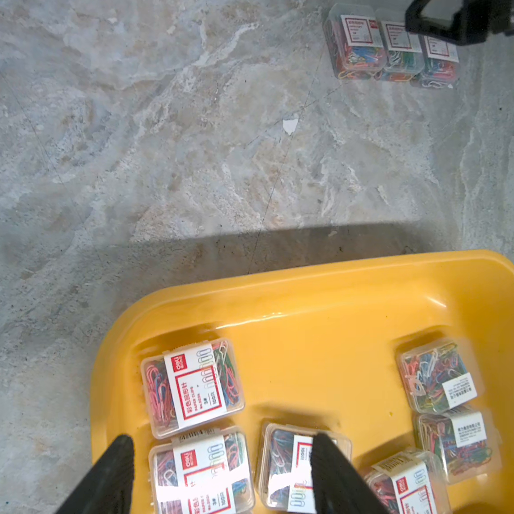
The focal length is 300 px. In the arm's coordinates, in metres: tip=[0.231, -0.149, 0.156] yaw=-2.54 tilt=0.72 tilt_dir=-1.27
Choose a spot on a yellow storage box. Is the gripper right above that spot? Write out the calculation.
Yellow storage box: pixel (354, 267)
Going straight down, the gripper lands at: (177, 389)
Offset right in the image ≈ 0.116 m
Offset up in the image ≈ 0.078 m
Image right, in the arm's axes = (cos(yaw), sin(yaw)) = (cos(-2.54), sin(-2.54)) = (-0.824, -0.566)
Image up, in the arm's axes = (-sin(yaw), cos(yaw)) = (0.566, -0.824)
Move = offset right · image right + offset up · image up = 0.116 · (-0.824, -0.566) + 0.078 · (0.566, -0.824) = (-0.051, -0.130) m
Target = tip + move = (0.231, -0.149) + (-0.051, -0.130) = (0.180, -0.279) m
Length of the move = √((-0.051)² + (-0.130)²) = 0.140 m
Lined up (within 0.02 m)? 0.140 ≥ 0.02, so no
